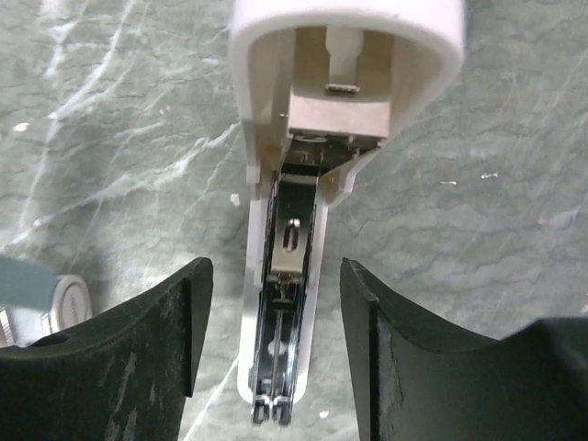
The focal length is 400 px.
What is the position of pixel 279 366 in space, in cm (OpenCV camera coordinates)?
(-0.5, 5.3, 14.6)

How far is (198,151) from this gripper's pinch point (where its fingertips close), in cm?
5.4

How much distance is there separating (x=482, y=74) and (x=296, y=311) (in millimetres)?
115

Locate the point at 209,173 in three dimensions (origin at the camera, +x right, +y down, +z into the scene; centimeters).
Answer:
(-3.3, -1.9, 15.6)

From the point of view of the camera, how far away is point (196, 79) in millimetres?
148

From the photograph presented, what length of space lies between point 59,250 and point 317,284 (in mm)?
106

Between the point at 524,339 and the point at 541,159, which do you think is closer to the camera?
the point at 524,339

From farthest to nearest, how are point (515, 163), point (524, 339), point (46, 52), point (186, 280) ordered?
point (515, 163), point (46, 52), point (186, 280), point (524, 339)

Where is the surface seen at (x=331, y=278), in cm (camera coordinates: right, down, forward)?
(1.6, 2.5, 16.9)

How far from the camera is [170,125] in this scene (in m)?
0.151

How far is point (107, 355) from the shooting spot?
66 mm

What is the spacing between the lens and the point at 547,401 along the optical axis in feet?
0.120

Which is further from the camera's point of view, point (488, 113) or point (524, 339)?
point (488, 113)

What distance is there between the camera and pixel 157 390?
0.299 feet

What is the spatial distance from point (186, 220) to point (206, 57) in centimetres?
6.3

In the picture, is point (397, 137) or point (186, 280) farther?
point (397, 137)

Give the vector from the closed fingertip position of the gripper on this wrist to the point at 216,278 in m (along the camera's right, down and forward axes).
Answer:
(-0.026, 0.006, 0.017)

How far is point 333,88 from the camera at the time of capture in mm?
59

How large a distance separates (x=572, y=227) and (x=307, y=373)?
0.132 meters

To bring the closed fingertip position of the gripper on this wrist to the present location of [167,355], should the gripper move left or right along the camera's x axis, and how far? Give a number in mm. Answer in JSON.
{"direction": "left", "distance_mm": 25}

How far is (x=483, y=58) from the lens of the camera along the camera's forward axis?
0.153 m

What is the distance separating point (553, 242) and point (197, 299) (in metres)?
0.151

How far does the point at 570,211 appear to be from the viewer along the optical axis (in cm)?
16.9

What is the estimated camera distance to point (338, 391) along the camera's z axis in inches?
7.19

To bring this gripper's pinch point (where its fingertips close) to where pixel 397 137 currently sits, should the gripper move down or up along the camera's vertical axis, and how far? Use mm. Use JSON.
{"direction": "up", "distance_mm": 51}

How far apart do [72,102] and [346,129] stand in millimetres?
128

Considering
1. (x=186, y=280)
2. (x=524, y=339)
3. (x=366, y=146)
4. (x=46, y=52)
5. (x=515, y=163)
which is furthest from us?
(x=515, y=163)
